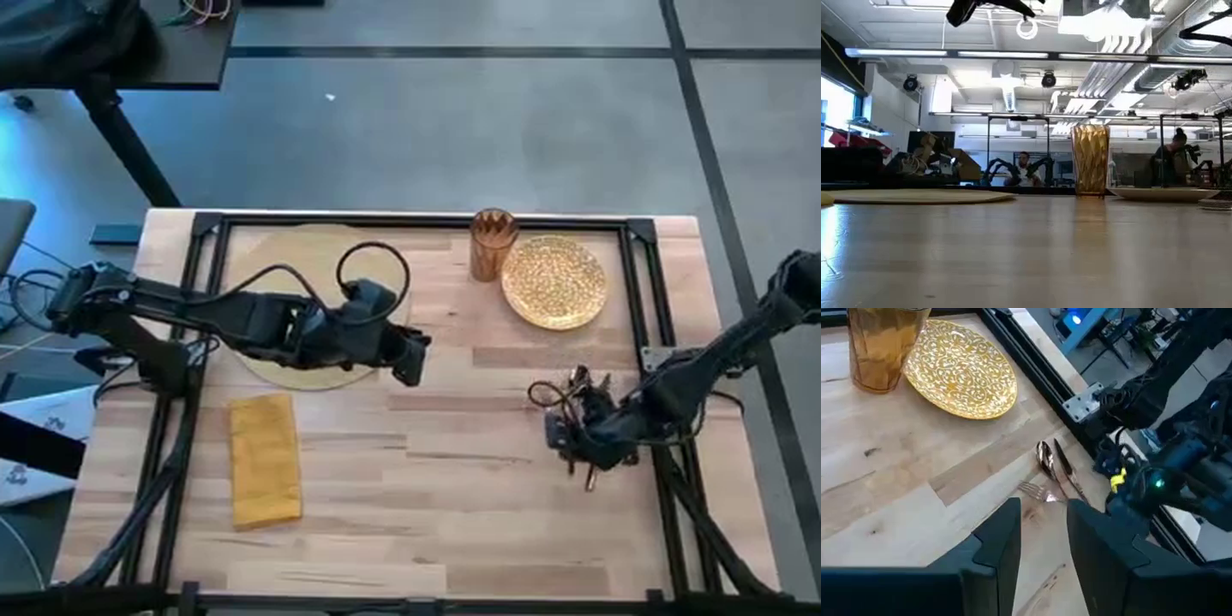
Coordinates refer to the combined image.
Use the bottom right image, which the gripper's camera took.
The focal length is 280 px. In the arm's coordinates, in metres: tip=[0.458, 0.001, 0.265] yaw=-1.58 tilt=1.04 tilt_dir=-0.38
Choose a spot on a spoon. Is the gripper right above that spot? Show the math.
Spoon: at (1045, 459)
Going straight down, the gripper lands at: (900, 598)
Offset right in the picture ~ 0.199 m
Offset up in the picture ~ 0.243 m
Picture right, in the arm's axes = (cos(yaw), sin(yaw)) = (cos(-1.58), sin(-1.58)) = (-0.009, -1.000)
Picture up, in the arm's axes = (-sin(yaw), cos(yaw)) = (1.000, -0.009)
Move = offset right * picture right + offset up * picture up = 0.199 * (-0.009, -1.000) + 0.243 * (1.000, -0.009) = (0.241, -0.201) m
New position = tip + move = (0.458, 0.001) + (0.241, -0.201) = (0.699, -0.200) m
Distance to move = sqrt(0.241**2 + (-0.201)**2) = 0.314 m
Lined up (within 0.02 m)? 0.314 >= 0.02, so no
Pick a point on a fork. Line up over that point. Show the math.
Fork: at (1034, 490)
Going straight down, the gripper lands at: (900, 598)
Offset right in the picture ~ 0.177 m
Offset up in the picture ~ 0.179 m
Picture right, in the arm's axes = (cos(yaw), sin(yaw)) = (cos(-1.58), sin(-1.58)) = (-0.009, -1.000)
Picture up, in the arm's axes = (-sin(yaw), cos(yaw)) = (1.000, -0.009)
Move = offset right * picture right + offset up * picture up = 0.177 * (-0.009, -1.000) + 0.179 * (1.000, -0.009) = (0.177, -0.179) m
New position = tip + move = (0.458, 0.001) + (0.177, -0.179) = (0.635, -0.178) m
Distance to move = sqrt(0.177**2 + (-0.179)**2) = 0.252 m
Lined up before moving (within 0.02 m)? 0.252 >= 0.02, so no
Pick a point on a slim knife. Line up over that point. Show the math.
Slim knife: at (1068, 470)
Going straight down, the gripper lands at: (900, 598)
Offset right in the picture ~ 0.257 m
Offset up in the picture ~ 0.239 m
Picture right, in the arm's axes = (cos(yaw), sin(yaw)) = (cos(-1.58), sin(-1.58)) = (-0.009, -1.000)
Picture up, in the arm's axes = (-sin(yaw), cos(yaw)) = (1.000, -0.009)
Move = offset right * picture right + offset up * picture up = 0.257 * (-0.009, -1.000) + 0.239 * (1.000, -0.009) = (0.237, -0.259) m
New position = tip + move = (0.458, 0.001) + (0.237, -0.259) = (0.695, -0.258) m
Distance to move = sqrt(0.237**2 + (-0.259)**2) = 0.351 m
Lined up before moving (within 0.02 m)? 0.351 >= 0.02, so no
